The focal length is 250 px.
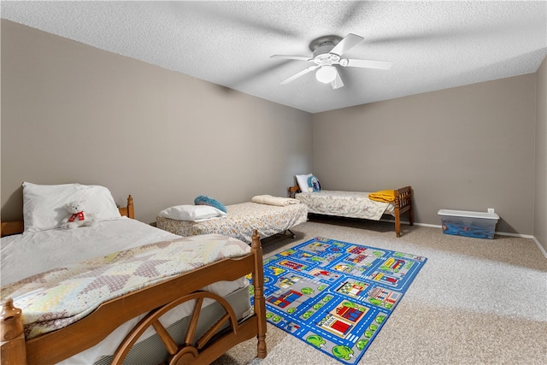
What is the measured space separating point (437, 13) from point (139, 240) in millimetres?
2887

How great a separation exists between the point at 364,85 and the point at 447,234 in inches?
103

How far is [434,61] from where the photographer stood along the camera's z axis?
2.93 meters

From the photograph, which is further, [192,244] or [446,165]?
[446,165]

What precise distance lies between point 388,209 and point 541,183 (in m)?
1.78

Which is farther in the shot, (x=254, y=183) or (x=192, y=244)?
(x=254, y=183)

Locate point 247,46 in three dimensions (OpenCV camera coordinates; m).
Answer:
(-0.27, -1.39, 2.51)

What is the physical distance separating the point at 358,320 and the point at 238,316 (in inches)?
37.1

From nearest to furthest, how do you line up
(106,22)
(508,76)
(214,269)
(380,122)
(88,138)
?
1. (214,269)
2. (106,22)
3. (88,138)
4. (508,76)
5. (380,122)

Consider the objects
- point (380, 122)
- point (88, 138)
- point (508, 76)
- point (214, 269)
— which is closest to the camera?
point (214, 269)

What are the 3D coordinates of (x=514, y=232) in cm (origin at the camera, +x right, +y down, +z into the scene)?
(353, 72, 358)

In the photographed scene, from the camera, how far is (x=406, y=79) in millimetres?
3541

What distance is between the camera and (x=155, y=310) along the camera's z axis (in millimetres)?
980

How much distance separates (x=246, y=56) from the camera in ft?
8.98

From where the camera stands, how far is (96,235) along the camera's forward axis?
184cm

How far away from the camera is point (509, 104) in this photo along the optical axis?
139 inches

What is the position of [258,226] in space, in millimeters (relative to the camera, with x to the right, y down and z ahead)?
(-181, 527, 2963)

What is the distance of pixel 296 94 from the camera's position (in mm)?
4188

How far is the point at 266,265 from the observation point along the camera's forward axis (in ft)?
9.17

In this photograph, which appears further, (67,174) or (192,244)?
(67,174)

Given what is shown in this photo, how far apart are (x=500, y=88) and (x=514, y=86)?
0.50ft

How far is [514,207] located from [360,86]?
9.37 feet

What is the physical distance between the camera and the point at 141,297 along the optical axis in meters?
0.90
